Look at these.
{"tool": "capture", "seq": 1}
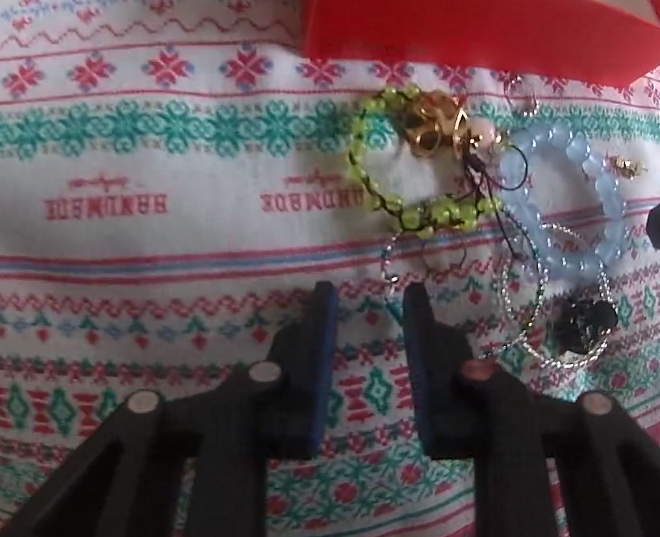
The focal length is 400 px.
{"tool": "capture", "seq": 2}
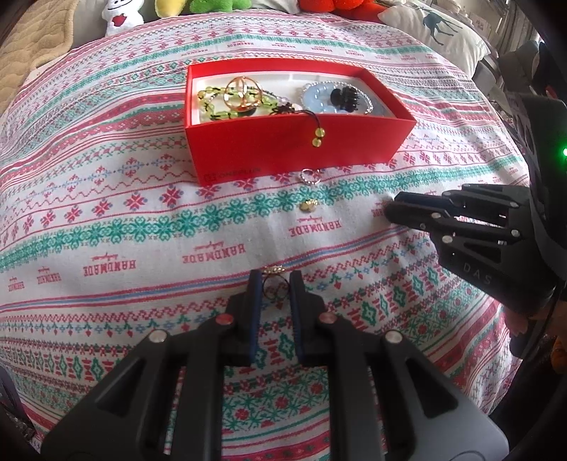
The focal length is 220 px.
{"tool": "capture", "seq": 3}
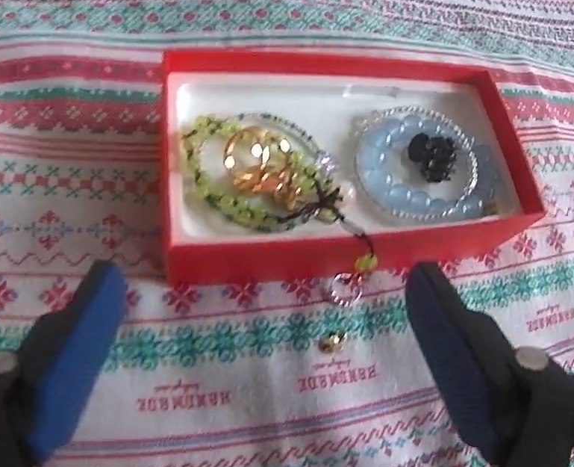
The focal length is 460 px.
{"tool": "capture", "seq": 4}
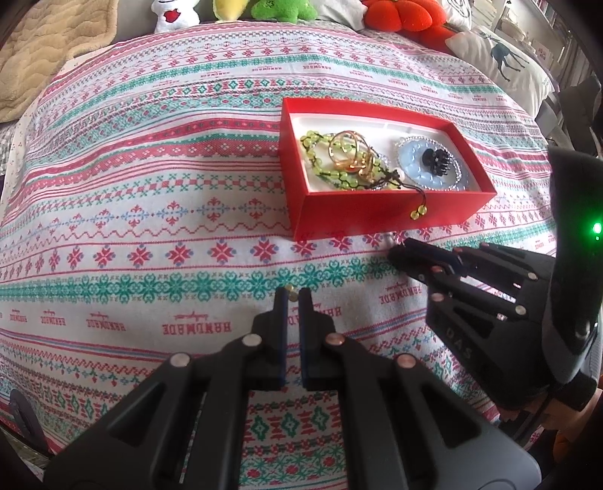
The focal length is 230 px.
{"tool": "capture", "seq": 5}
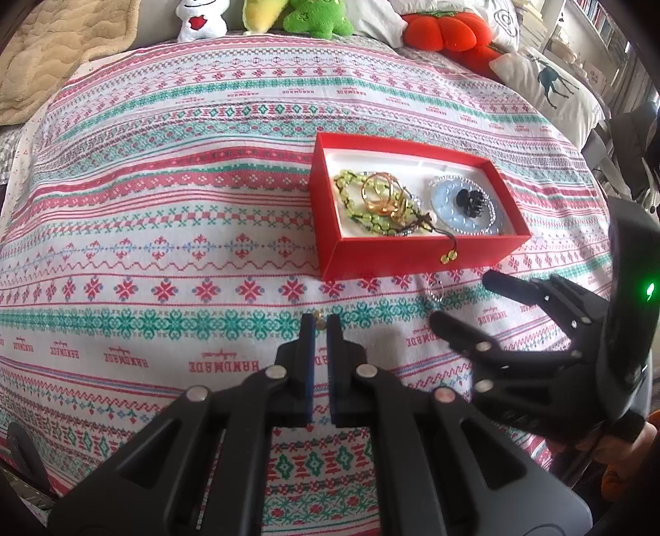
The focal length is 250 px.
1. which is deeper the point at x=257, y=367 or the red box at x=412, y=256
The more distant is the red box at x=412, y=256.
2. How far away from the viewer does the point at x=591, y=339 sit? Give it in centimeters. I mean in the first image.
The point at x=591, y=339 sits about 13.7cm away.
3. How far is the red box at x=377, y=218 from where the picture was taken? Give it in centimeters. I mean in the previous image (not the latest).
Roughly 15.0cm from the viewpoint.
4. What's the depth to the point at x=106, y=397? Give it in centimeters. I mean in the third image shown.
I'd estimate 17.8cm.
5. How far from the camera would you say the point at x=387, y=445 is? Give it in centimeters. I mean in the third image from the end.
About 20.1cm from the camera.
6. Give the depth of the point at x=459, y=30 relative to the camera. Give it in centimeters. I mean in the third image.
31.9cm.
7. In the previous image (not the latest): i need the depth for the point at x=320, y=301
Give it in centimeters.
About 14.6cm from the camera.
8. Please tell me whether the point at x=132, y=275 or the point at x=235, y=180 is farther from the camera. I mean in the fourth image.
It would be the point at x=235, y=180.
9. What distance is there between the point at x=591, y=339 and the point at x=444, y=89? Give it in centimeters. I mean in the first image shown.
Estimated: 12.0cm.
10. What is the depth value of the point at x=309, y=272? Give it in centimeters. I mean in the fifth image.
17.6cm from the camera.
